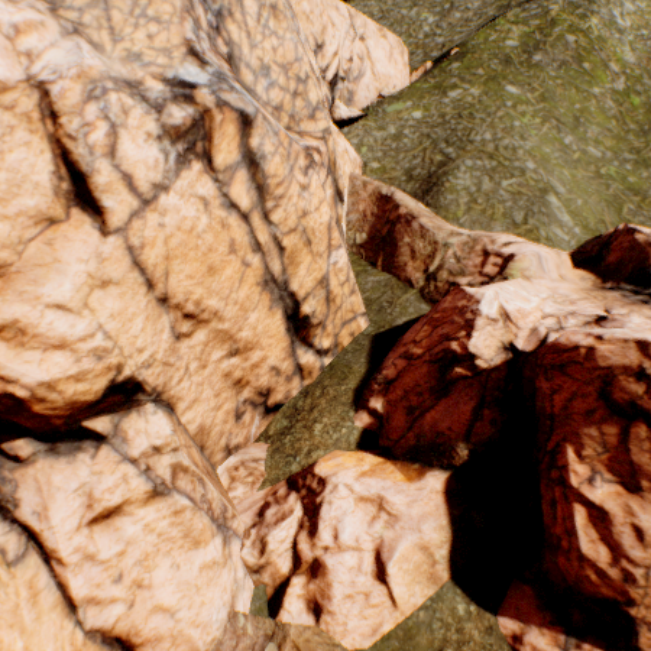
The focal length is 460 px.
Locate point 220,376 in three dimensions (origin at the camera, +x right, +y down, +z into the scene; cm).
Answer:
(-350, 176, 1531)

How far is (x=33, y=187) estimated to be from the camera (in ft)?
34.6

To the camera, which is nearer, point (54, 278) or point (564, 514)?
point (54, 278)

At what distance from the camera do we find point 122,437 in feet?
40.2

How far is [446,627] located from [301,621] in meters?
4.03

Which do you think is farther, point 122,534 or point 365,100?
point 365,100

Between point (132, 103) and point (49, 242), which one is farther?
point (132, 103)

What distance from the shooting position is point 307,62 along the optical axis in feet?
58.6

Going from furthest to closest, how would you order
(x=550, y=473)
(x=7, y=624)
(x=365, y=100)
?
(x=365, y=100) > (x=550, y=473) > (x=7, y=624)

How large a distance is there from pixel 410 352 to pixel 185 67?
12.0 m

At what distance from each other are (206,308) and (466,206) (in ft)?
59.1

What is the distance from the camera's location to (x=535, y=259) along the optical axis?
2128cm

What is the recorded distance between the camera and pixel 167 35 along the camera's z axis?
12.8m

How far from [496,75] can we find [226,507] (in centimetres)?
3599

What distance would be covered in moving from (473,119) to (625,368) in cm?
2461

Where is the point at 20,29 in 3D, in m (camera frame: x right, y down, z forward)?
(-6.81, -6.56, 10.80)

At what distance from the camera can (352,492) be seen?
1443cm

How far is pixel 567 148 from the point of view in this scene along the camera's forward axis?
3063 centimetres

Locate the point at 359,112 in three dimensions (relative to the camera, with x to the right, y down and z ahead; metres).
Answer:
(2.44, -15.25, 34.61)

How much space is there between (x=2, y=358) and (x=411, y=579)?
39.1ft

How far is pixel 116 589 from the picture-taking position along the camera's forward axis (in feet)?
38.0

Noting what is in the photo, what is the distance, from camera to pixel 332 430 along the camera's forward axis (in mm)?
17720

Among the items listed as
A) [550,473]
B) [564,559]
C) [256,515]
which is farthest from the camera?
[256,515]
